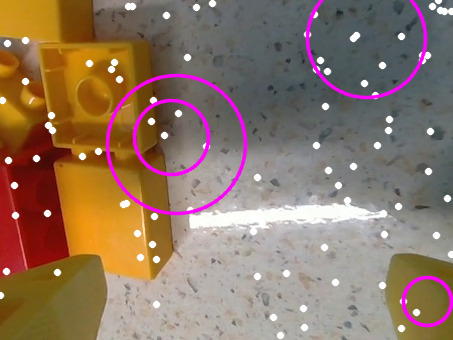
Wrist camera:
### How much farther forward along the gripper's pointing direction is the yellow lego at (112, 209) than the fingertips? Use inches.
1 inch

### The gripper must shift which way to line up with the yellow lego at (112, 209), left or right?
Left

